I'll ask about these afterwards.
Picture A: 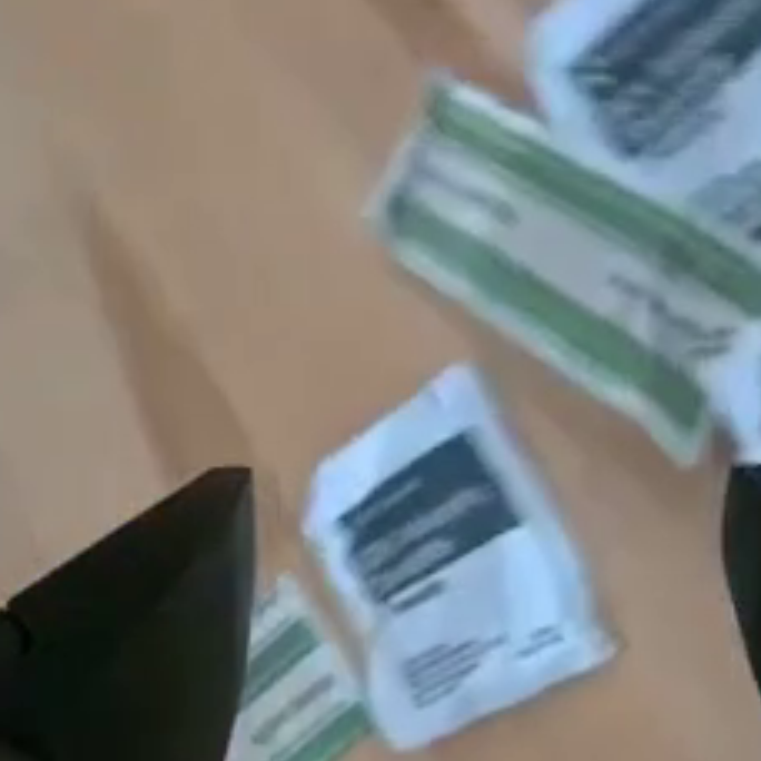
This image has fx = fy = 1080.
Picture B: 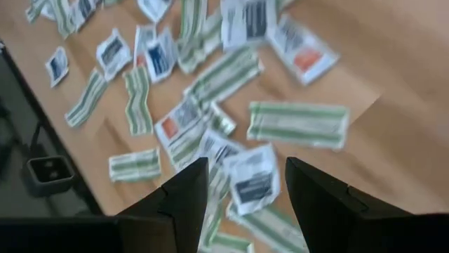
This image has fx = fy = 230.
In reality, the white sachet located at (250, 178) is 0.050 m wide.
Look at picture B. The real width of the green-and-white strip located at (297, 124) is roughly 0.036 m.
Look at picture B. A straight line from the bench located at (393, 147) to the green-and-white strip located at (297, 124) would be 0.072 m long.
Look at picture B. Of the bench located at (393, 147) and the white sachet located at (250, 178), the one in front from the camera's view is the bench.
